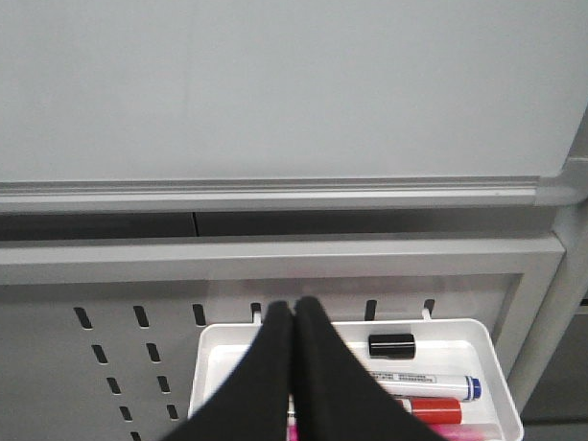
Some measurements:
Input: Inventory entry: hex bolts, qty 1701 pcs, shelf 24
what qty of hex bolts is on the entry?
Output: 1701 pcs
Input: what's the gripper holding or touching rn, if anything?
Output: It doesn't appear to be holding anything that can be seen.
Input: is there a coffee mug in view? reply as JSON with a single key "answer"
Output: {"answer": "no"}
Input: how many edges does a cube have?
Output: A cube has 12 edges.
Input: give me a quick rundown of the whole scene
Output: A large pale board with a metal lower frame fills the upper part of the view. Below it, a white tray hung on a slotted grey panel holds a few marker-like items and a small black piece. A dark, blurry shape, probably part of the gripper, covers the bottom middle.
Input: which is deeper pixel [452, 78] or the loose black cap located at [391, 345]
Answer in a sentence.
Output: That would be the loose black cap located at [391, 345].
